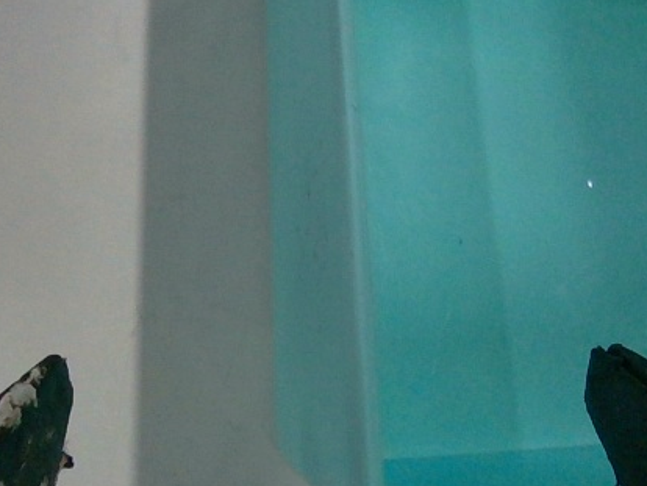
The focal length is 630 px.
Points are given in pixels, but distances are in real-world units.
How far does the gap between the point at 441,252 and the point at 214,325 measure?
0.302ft

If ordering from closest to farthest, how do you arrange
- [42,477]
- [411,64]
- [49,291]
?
[42,477] < [49,291] < [411,64]

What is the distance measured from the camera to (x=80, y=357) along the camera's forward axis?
0.632ft

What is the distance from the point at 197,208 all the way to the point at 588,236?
16.4cm

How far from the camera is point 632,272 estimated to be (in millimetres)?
277

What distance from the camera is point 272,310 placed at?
216 millimetres

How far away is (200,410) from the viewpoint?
7.92 inches

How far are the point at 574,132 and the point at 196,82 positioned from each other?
167mm

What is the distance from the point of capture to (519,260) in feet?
0.844

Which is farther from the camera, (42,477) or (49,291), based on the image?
(49,291)

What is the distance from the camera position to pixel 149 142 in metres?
0.218

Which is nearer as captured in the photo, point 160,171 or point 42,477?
point 42,477

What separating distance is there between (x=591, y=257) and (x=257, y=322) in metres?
0.147

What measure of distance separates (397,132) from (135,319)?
12.5 centimetres

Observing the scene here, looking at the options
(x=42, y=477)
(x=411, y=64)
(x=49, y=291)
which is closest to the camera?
(x=42, y=477)

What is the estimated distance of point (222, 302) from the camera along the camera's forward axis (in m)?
0.212

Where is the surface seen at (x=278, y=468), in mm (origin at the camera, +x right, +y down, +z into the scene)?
(-15, 73, 206)

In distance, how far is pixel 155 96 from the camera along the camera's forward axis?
223 mm

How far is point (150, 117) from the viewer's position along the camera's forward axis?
0.723ft

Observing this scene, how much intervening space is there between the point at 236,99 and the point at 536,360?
151 mm

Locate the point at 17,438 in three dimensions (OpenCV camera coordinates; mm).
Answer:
(-39, 25, 78)

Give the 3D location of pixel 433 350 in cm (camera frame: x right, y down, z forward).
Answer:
(3.9, 3.9, 23.4)

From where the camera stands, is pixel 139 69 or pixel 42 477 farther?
pixel 139 69
